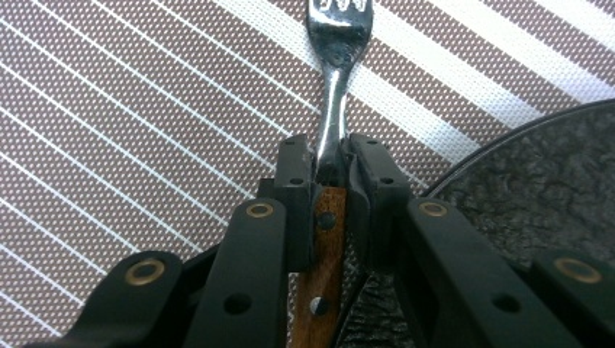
Does the camera see the surface at column 422, row 311 from a shorter distance than the surface at column 29, row 280? Yes or no?
yes
How far apart, point to point, are the surface at column 422, row 311 and the surface at column 29, row 280? No need to be exact.
13 centimetres
Distance from camera to the surface at column 34, row 179 minus distance to the surface at column 319, row 309: what is it? No need to be exact.
2 centimetres
